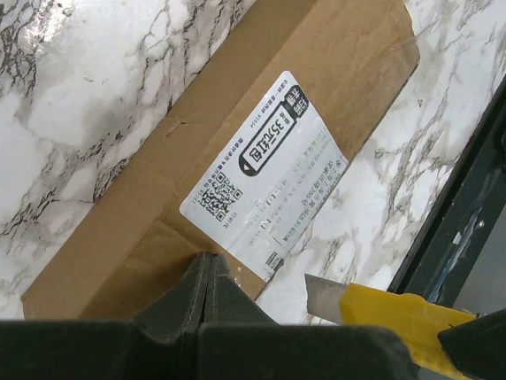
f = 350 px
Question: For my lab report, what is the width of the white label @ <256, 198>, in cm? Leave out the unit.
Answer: 7.4

